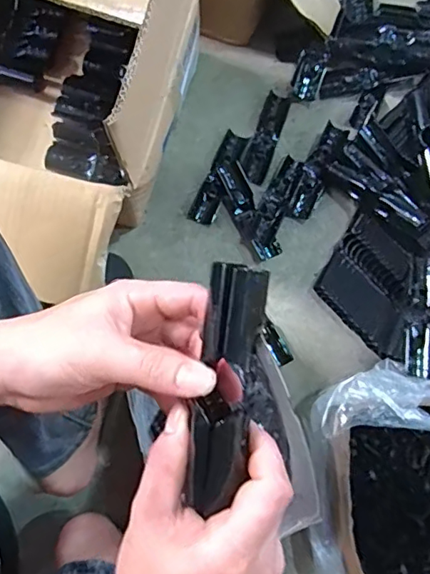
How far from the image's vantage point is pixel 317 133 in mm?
684

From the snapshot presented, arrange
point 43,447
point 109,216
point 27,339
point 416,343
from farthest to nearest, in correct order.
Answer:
point 416,343 → point 109,216 → point 43,447 → point 27,339

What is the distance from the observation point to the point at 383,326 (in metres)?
0.63

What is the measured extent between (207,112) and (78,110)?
6.64 inches

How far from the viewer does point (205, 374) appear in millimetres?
275

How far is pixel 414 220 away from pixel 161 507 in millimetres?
460

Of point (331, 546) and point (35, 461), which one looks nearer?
point (35, 461)

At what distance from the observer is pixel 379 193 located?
0.63 meters

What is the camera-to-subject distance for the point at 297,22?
701 millimetres

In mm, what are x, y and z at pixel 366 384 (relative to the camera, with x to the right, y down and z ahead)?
(146, 93, 538)

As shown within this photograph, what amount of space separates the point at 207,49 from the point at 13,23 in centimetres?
25.8

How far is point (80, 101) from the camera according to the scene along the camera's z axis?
2.176 feet

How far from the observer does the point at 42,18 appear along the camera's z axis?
0.66 m

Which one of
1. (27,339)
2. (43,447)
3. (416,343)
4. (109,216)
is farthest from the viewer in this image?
(416,343)

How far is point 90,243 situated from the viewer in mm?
542

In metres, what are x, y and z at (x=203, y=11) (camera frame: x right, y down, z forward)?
(-0.014, -0.343, 0.642)

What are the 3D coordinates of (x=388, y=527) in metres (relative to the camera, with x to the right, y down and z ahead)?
(0.172, 0.237, 0.567)

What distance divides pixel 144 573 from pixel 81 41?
0.63 m

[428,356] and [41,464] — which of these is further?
[428,356]

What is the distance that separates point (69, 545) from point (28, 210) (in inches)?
13.03

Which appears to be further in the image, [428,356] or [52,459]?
[428,356]

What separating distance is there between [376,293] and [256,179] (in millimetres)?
201

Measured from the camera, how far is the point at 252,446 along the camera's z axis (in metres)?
0.30
